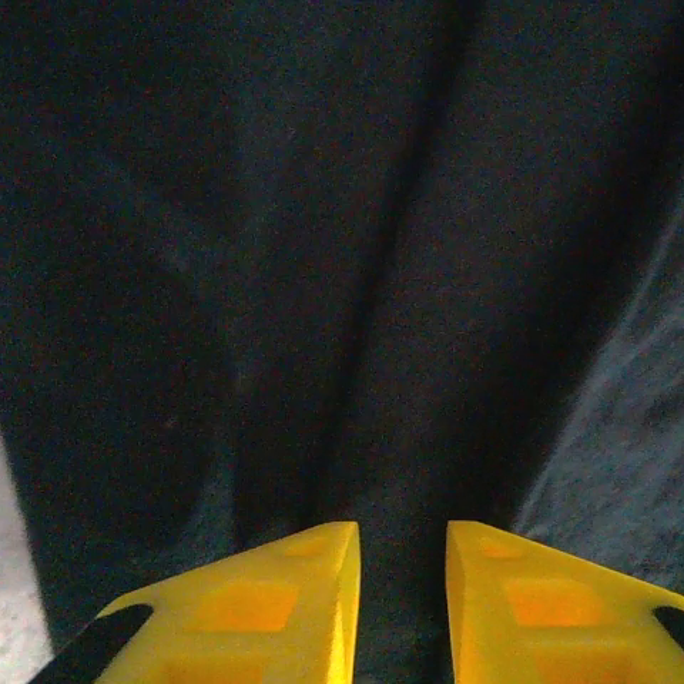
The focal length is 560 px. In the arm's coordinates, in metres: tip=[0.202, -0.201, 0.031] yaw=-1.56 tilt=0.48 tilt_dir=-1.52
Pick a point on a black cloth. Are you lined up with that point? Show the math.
Black cloth: at (395, 267)
Where the gripper would land: (359, 491)
Offset right in the picture ~ 0.007 m
Offset up in the picture ~ 0.043 m
Picture right, in the arm's axes = (cos(yaw), sin(yaw)) = (cos(-1.56), sin(-1.56)) = (0.011, -1.000)
Picture up, in the arm's axes = (-sin(yaw), cos(yaw)) = (1.000, 0.011)
Move = offset right * picture right + offset up * picture up = 0.007 * (0.011, -1.000) + 0.043 * (1.000, 0.011) = (0.043, -0.007) m
Goal = tip + move = (0.202, -0.201) + (0.043, -0.007) = (0.245, -0.208) m
Length of the move = sqrt(0.043**2 + (-0.007)**2) = 0.044 m
Lined up (within 0.02 m)? 0.044 >= 0.02, so no
